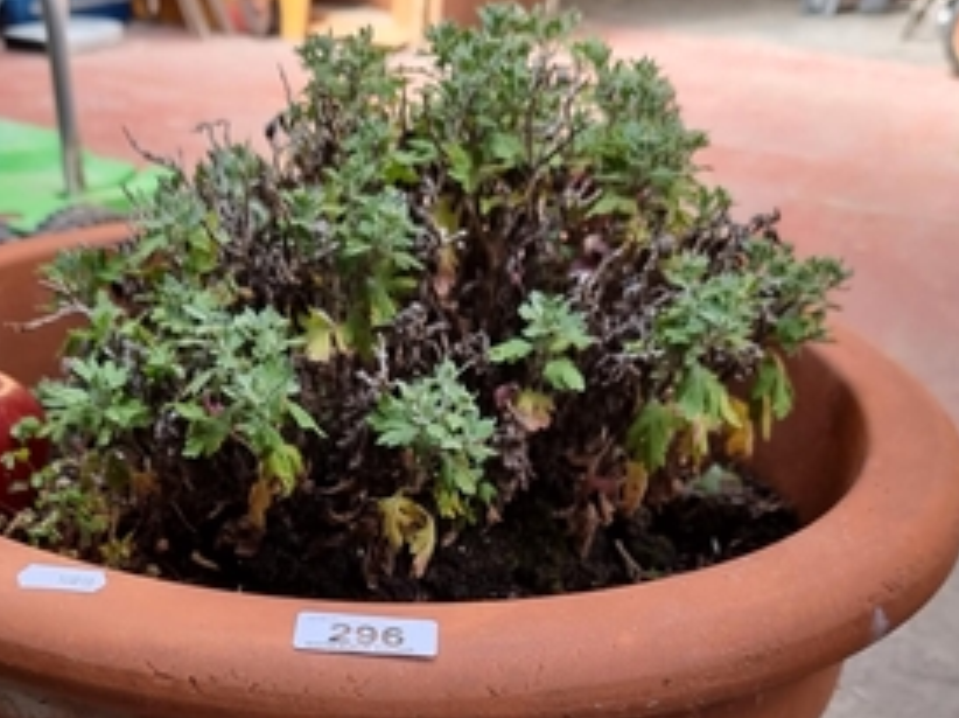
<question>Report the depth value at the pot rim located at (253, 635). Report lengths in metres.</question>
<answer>About 0.724 metres</answer>
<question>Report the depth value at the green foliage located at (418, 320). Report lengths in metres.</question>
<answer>About 0.821 metres</answer>
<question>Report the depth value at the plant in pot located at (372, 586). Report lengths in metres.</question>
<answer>About 0.822 metres</answer>
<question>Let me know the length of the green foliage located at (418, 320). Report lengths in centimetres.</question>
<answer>About 27.7 centimetres</answer>
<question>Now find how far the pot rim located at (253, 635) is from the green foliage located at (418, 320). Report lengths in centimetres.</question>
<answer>About 15.9 centimetres</answer>
